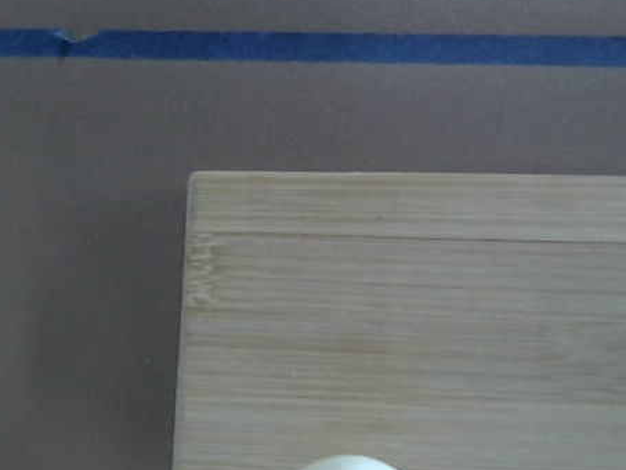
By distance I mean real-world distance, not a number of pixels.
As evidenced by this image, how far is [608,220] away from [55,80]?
7.24 inches

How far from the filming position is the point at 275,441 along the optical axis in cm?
18.3

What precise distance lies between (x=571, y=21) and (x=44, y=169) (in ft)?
0.599

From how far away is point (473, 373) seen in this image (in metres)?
0.183

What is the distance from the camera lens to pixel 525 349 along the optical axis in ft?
0.600

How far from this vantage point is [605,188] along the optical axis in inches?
7.46

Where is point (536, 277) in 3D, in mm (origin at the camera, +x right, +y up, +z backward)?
(65, -12, -186)

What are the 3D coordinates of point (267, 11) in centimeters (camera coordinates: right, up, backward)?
(-1.6, 7.6, -22.0)

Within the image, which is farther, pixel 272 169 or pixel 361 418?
pixel 272 169

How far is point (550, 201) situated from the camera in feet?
0.621

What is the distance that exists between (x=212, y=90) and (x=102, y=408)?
0.112 metres

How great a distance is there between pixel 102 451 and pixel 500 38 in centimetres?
18.8

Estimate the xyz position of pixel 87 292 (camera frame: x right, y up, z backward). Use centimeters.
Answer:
(-7.5, -1.9, -21.1)

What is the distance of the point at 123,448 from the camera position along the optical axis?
0.203 m

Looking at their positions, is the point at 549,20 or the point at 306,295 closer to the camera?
the point at 306,295

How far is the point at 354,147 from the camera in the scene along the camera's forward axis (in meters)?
0.212

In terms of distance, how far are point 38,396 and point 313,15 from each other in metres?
0.157

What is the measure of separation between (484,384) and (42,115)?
169 millimetres

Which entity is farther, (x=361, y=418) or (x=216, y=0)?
(x=216, y=0)

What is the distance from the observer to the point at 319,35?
0.715ft

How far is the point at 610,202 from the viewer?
0.189m
